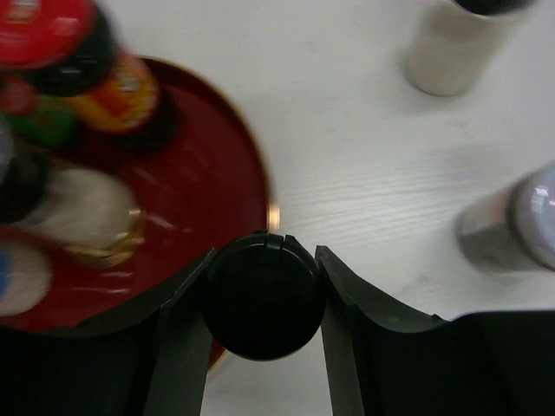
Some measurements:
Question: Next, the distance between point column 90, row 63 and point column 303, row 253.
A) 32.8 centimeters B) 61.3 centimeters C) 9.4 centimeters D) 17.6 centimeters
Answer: D) 17.6 centimeters

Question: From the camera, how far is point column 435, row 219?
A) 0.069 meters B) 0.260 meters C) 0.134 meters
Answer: B) 0.260 meters

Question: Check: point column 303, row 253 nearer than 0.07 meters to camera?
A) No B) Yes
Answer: A) No

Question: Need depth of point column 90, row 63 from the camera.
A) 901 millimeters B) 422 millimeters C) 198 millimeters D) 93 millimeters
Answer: C) 198 millimeters

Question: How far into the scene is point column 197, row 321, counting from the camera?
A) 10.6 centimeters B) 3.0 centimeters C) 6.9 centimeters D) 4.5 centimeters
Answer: A) 10.6 centimeters

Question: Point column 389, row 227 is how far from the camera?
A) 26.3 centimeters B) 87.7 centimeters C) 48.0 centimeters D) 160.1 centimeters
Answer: A) 26.3 centimeters

